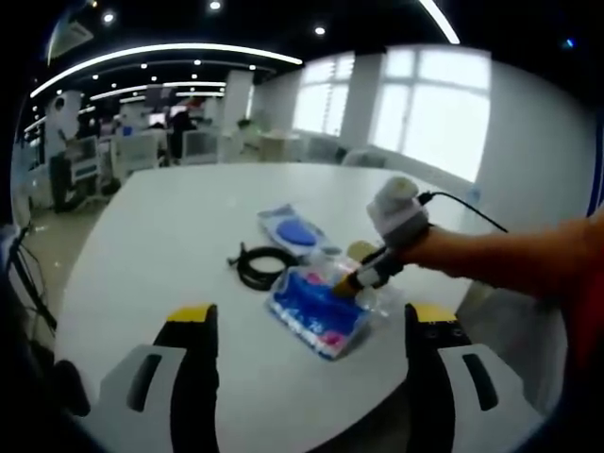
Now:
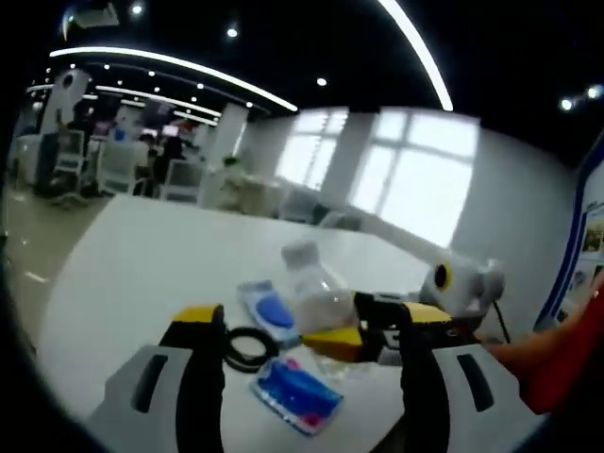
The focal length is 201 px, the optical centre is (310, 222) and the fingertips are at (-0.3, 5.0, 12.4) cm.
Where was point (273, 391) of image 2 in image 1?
[290, 306]
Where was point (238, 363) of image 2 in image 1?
[256, 282]
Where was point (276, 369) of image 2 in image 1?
[295, 281]
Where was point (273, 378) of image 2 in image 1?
[290, 292]
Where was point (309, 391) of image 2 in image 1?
[329, 305]
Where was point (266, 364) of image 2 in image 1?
[283, 275]
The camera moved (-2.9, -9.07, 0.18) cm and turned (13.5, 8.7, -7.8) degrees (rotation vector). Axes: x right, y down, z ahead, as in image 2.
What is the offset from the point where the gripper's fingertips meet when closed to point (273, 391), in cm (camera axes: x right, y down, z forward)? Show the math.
Same point in image 1: (290, 306)
Lens distortion: too large to triangulate
Estimated depth ~ 22.7 cm
Right of the camera ~ -5.8 cm
Down from the camera ~ 26.5 cm
From the fingertips = (right, down, depth) - fingertips = (-5.8, 26.5, 22.7) - (-0.3, 5.0, 12.4) = (-5.5, 21.5, 10.3) cm
Would the fingertips close on that exact spot? no
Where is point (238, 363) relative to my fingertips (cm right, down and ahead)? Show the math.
Same point in image 1: (256, 282)
Lens distortion: too large to triangulate
Estimated depth ~ 26.4 cm
Right of the camera ~ -12.3 cm
Down from the camera ~ 24.3 cm
From the fingertips = (right, down, depth) - fingertips = (-12.3, 24.3, 26.4) - (-0.3, 5.0, 12.4) = (-12.0, 19.3, 14.0) cm
Would the fingertips close on that exact spot? no
